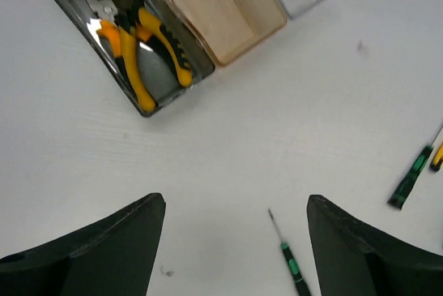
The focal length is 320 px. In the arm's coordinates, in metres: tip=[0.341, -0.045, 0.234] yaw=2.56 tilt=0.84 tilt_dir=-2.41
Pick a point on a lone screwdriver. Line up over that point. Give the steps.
Lone screwdriver: pixel (292, 265)
Where the gripper would land: (189, 164)
Error right in the picture ≈ 0.123 m
Error up in the picture ≈ -0.126 m
Picture right, in the arm's axes = (cos(yaw), sin(yaw)) = (cos(2.56), sin(2.56)) = (-0.836, 0.549)
Picture up, in the arm's axes = (-sin(yaw), cos(yaw)) = (-0.549, -0.836)
Move = error right · picture right + error up · picture up = 0.123 · (-0.836, 0.549) + (-0.126) · (-0.549, -0.836) = (-0.034, 0.173) m
New position = tip + move = (0.341, -0.045) + (-0.034, 0.173) = (0.307, 0.128) m
Distance to move = √((-0.034)² + 0.173²) = 0.176 m
Lined up already (within 0.02 m)? 0.176 ≥ 0.02, so no
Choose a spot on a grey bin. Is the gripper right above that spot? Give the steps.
Grey bin: pixel (148, 110)
Where the gripper would land: (189, 164)
Error right in the picture ≈ -0.042 m
Error up in the picture ≈ 0.053 m
Picture right, in the arm's axes = (cos(yaw), sin(yaw)) = (cos(2.56), sin(2.56)) = (-0.836, 0.549)
Picture up, in the arm's axes = (-sin(yaw), cos(yaw)) = (-0.549, -0.836)
Move = error right · picture right + error up · picture up = -0.042 · (-0.836, 0.549) + 0.053 · (-0.549, -0.836) = (0.006, -0.067) m
New position = tip + move = (0.341, -0.045) + (0.006, -0.067) = (0.347, -0.112) m
Distance to move = √(0.006² + (-0.067)²) = 0.067 m
Lined up (within 0.02 m)? 0.067 ≥ 0.02, so no
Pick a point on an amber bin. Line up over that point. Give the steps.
Amber bin: pixel (226, 13)
Where the gripper would land: (189, 164)
Error right in the picture ≈ 0.037 m
Error up in the picture ≈ 0.161 m
Picture right, in the arm's axes = (cos(yaw), sin(yaw)) = (cos(2.56), sin(2.56)) = (-0.836, 0.549)
Picture up, in the arm's axes = (-sin(yaw), cos(yaw)) = (-0.549, -0.836)
Move = error right · picture right + error up · picture up = 0.037 · (-0.836, 0.549) + 0.161 · (-0.549, -0.836) = (-0.119, -0.114) m
New position = tip + move = (0.341, -0.045) + (-0.119, -0.114) = (0.222, -0.159) m
Distance to move = √((-0.119)² + (-0.114)²) = 0.165 m
Lined up already (within 0.02 m)? 0.165 ≥ 0.02, so no
